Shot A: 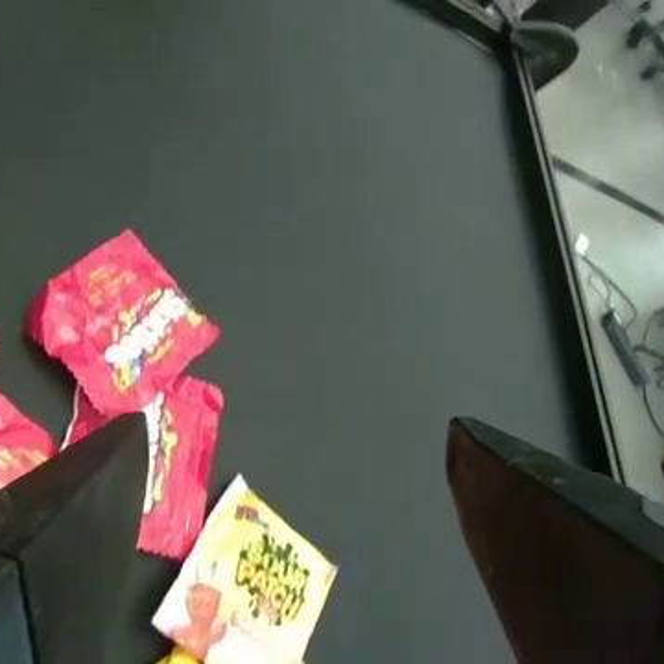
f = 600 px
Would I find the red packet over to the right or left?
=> left
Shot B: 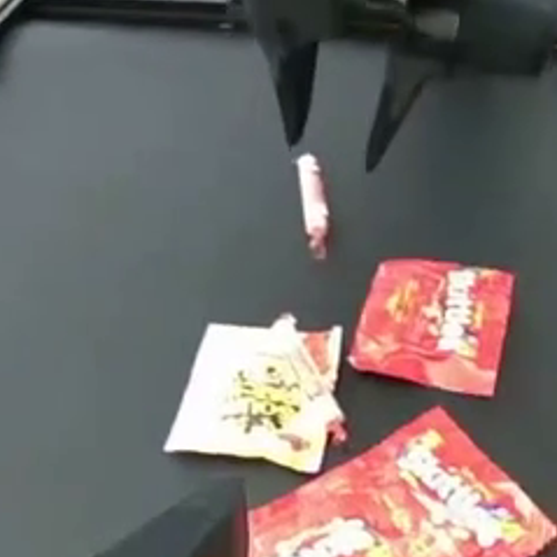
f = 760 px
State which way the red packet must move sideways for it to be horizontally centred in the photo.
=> left
